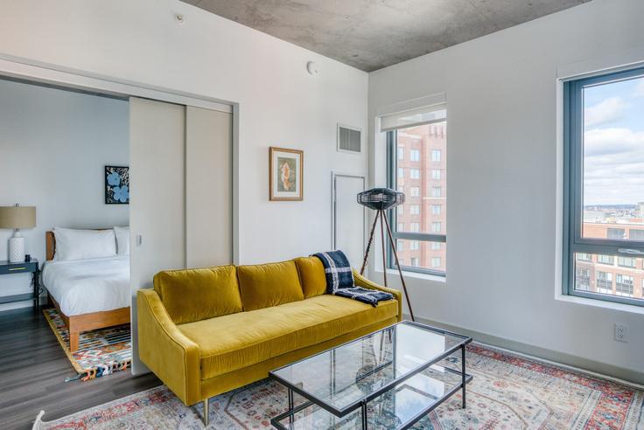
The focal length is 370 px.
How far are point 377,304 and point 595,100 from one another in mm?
2565

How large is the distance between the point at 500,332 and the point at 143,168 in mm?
3530

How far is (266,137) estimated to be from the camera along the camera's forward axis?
368cm

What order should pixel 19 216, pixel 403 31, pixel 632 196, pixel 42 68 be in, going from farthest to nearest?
1. pixel 19 216
2. pixel 403 31
3. pixel 632 196
4. pixel 42 68

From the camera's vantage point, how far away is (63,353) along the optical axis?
3.37m

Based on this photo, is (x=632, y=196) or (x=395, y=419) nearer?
(x=395, y=419)

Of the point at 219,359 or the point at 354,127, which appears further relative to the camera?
the point at 354,127

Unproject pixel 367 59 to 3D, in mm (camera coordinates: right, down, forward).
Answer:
(517, -1782, 4273)

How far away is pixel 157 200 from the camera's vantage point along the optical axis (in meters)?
3.12

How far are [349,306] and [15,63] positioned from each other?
118 inches

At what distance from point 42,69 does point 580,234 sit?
4.34 meters

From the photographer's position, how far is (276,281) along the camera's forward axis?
11.1 feet

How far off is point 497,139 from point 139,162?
10.6 feet

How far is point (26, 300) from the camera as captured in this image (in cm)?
479

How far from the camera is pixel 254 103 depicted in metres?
3.58

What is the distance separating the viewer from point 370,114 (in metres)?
4.70

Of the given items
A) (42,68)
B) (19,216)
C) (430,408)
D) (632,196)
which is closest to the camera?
(430,408)

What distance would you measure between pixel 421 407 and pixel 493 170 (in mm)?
2356

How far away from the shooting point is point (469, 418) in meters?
2.36

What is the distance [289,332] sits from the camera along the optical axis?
8.86ft

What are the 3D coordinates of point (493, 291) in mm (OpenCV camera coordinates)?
(1655, 737, 3586)

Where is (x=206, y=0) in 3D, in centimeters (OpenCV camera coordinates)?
(-92, -173, 299)

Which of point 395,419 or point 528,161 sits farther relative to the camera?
point 528,161
